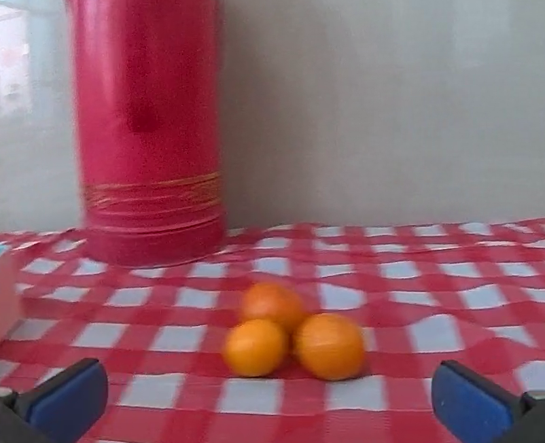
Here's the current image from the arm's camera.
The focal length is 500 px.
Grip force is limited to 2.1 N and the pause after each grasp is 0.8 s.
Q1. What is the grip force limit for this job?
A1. 2.1 N

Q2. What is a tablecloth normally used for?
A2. It is used to cover and protect a table or to decorate it.

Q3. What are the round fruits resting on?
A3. A checkered tablecloth

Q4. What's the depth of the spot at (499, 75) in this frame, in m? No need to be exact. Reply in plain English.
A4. Approximately 0.54 m.

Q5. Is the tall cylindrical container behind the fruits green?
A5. No, the tall cylindrical container is red or deep pink.

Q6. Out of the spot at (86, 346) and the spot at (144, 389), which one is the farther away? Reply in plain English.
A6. The spot at (86, 346) is more distant.

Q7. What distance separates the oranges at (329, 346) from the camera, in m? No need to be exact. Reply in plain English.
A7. Its depth is about 0.26 m.

